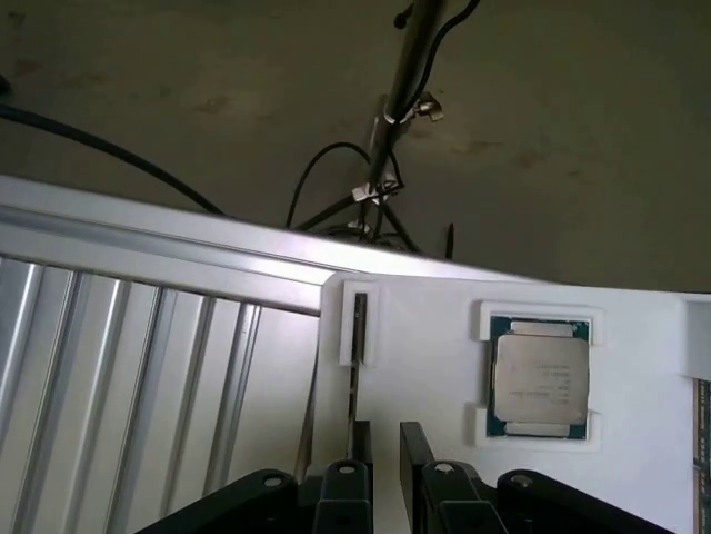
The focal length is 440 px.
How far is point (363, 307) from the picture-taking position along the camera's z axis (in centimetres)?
18.2

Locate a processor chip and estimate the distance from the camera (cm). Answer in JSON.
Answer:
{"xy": [540, 384], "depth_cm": 19.1}

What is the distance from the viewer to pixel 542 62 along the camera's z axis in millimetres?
1175

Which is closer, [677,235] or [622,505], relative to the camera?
[622,505]

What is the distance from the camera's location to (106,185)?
1.06m

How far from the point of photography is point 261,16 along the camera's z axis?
3.725ft

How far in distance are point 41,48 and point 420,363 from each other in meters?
1.34

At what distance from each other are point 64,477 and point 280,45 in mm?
1158

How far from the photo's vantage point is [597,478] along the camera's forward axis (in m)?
0.20

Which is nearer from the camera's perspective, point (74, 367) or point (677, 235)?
point (74, 367)

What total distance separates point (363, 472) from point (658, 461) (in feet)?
0.58

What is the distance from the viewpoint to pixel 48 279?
0.20m

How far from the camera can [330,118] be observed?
1115mm

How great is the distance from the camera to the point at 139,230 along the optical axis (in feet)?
0.68

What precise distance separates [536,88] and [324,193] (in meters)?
0.64

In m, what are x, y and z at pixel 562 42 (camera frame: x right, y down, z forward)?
(0.571, -0.629, 1.188)

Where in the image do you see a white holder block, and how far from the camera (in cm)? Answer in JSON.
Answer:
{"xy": [434, 333], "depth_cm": 20.3}

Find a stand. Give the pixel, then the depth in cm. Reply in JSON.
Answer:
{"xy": [390, 134], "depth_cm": 42.5}

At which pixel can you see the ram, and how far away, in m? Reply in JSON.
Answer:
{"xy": [356, 346], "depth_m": 0.181}

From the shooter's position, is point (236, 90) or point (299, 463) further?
point (236, 90)

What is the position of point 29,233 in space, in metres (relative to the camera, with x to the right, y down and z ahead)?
(-0.153, -0.018, 0.204)
